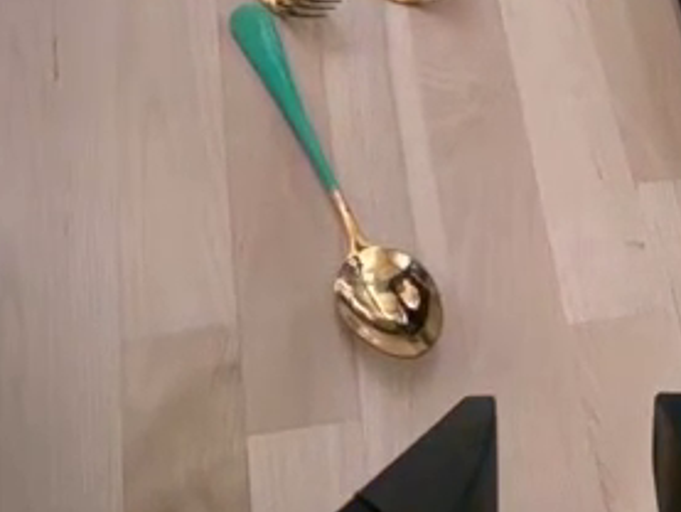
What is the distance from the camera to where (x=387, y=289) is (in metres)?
0.336

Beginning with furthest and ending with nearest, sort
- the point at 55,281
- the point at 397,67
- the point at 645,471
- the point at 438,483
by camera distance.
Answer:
the point at 397,67 → the point at 55,281 → the point at 645,471 → the point at 438,483

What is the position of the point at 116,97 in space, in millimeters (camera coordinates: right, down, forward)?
(-99, -72, 398)

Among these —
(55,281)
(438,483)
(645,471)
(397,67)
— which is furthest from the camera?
(397,67)

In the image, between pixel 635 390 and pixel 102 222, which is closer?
pixel 635 390

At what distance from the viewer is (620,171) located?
0.372m

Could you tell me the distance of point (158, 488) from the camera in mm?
324

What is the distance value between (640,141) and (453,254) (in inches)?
4.44

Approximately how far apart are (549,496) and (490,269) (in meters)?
0.102

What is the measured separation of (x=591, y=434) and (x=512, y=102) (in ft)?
0.547

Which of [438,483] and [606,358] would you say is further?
[606,358]

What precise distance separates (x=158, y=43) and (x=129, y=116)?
0.043m

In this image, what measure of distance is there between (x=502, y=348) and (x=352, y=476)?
0.083 m

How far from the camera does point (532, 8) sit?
1.356 feet

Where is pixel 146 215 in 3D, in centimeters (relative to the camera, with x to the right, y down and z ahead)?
(-8.2, -1.7, 37.3)

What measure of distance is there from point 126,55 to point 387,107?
0.124 m

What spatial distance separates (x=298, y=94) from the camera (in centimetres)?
39.5

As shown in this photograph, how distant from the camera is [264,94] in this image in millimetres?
397

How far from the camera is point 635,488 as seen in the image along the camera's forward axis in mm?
312

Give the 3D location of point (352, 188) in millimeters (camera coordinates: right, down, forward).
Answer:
(7, -31, 375)

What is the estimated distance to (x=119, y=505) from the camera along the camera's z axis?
12.69 inches

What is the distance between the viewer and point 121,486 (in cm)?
32.5

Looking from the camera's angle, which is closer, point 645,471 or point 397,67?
point 645,471
